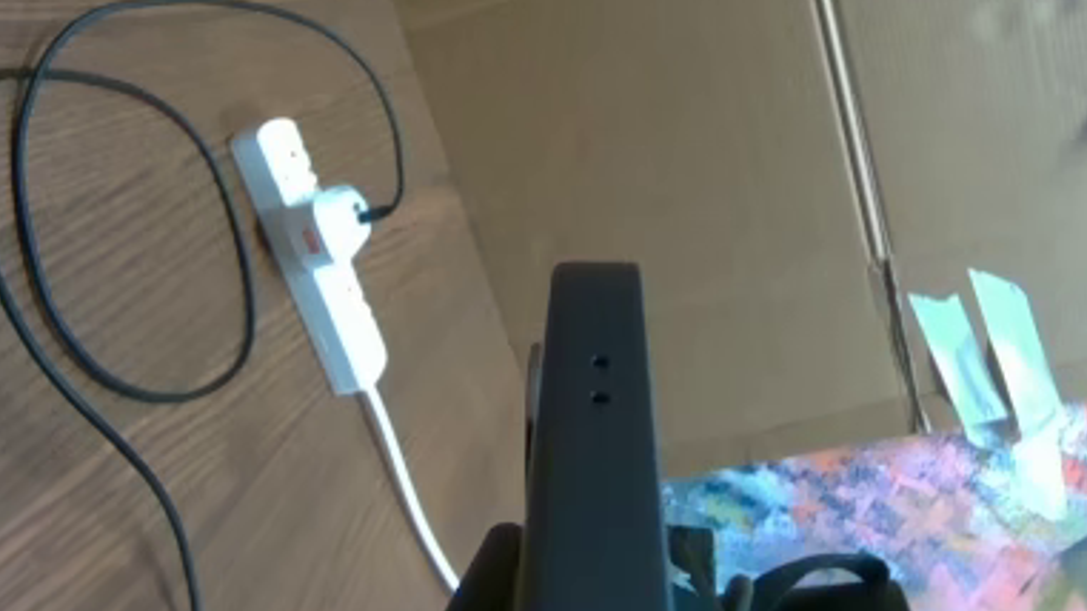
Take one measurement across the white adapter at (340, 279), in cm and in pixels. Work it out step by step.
True span ~ 20.3 cm
Endpoints: (275, 121), (380, 375)
Span in pixels = sqrt((380 - 275)**2 + (375 - 121)**2) = 275 px
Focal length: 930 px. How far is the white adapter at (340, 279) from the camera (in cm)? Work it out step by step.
Depth = focal length * true span / span in pixels = 930 * 20.3 / 275 = 68.7 cm
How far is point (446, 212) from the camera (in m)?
1.002
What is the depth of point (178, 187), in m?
0.572
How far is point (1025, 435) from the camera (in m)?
1.057
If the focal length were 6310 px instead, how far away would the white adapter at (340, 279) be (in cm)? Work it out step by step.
Depth = focal length * true span / span in pixels = 6310 * 20.3 / 275 = 465.8 cm
